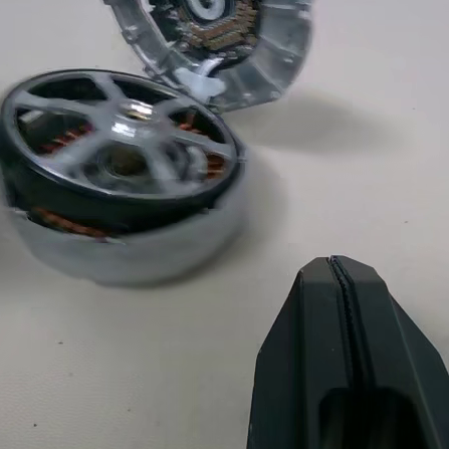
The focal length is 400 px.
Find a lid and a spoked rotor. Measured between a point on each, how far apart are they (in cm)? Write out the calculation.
Lid: pixel (269, 56), depth ≈ 18.2 cm
Spoked rotor: pixel (118, 137), depth ≈ 14.3 cm
Gap in the image plane ≈ 7.0 cm
Depth gap = 18.2 − 14.3 = 3.9 cm
Total distance = √(gap in the image plane² + depth gap²) = √(7.0² + 3.9²) = 8.0 cm
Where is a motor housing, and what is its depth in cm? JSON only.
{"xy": [133, 251], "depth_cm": 13.8}
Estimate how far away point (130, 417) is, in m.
0.121
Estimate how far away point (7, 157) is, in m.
0.129
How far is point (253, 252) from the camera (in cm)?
15.9
